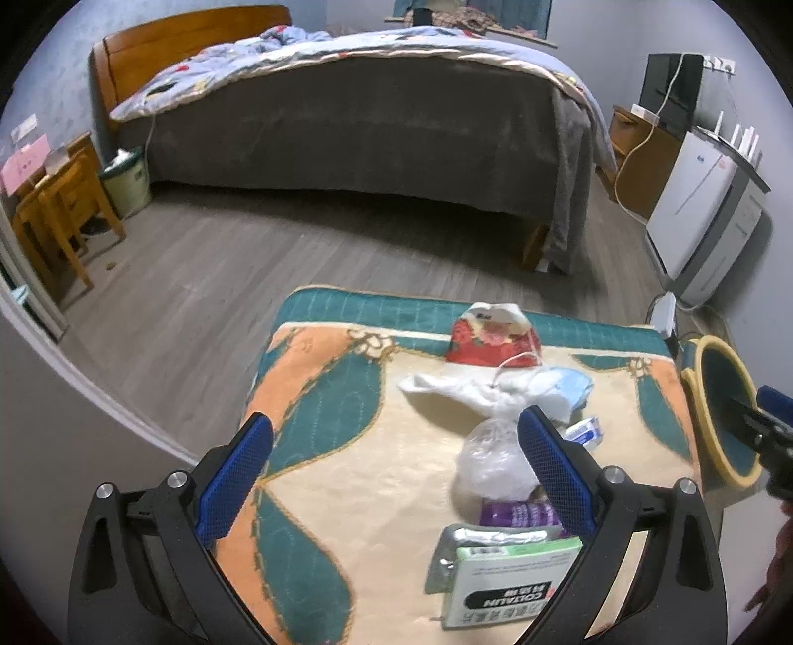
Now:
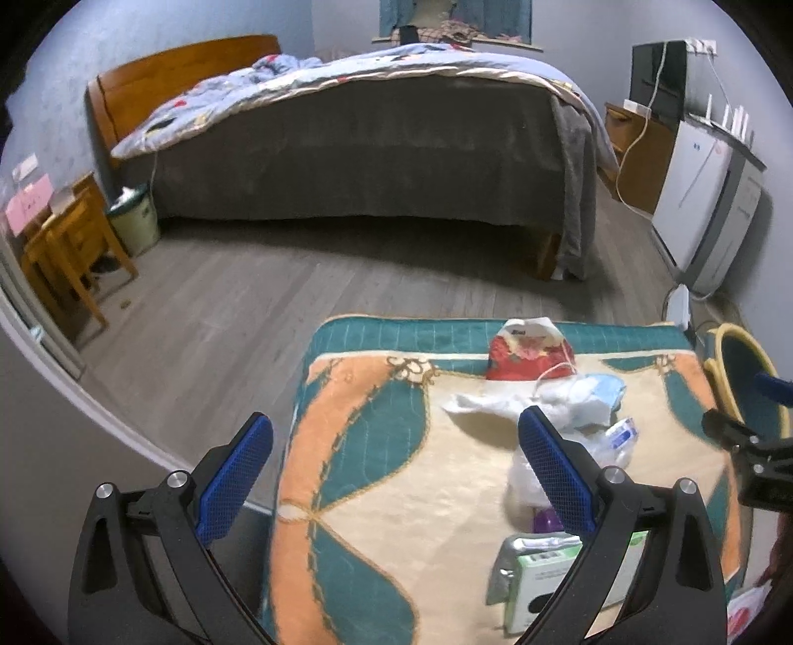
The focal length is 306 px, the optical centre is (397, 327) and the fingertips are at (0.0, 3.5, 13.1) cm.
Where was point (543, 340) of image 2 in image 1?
[509, 326]
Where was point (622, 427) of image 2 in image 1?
[586, 426]
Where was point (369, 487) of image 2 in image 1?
[317, 459]
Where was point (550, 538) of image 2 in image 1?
[495, 532]
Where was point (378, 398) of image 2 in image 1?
[335, 370]
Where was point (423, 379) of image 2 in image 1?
[381, 355]
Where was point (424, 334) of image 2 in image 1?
[388, 310]
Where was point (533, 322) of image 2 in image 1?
[500, 307]
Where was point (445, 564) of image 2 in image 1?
[386, 545]
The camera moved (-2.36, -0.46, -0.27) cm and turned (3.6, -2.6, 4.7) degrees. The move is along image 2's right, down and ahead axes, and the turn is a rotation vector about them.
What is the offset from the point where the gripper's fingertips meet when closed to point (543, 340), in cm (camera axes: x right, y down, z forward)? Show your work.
In image 1: (509, 326)
Lens distortion: too large to triangulate
Depth by eye ≈ 27.0 cm
Right of the camera ≈ 14.0 cm
Down from the camera ≈ 1.2 cm
From the fingertips = (right, down, depth) - fingertips = (14.0, 1.2, 27.0) - (0.0, 3.5, 13.1) = (14.0, -2.3, 13.9) cm
Would closing now pinch that exact spot? no
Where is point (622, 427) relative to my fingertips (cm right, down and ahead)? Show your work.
In image 1: (586, 426)
Lens distortion: too large to triangulate
Depth by eye ≈ 23.2 cm
Right of the camera ≈ 22.5 cm
Down from the camera ≈ 9.9 cm
From the fingertips = (right, down, depth) - fingertips = (22.5, 9.9, 23.2) - (0.0, 3.5, 13.1) = (22.5, 6.4, 10.1) cm
Would closing now pinch that exact spot? no
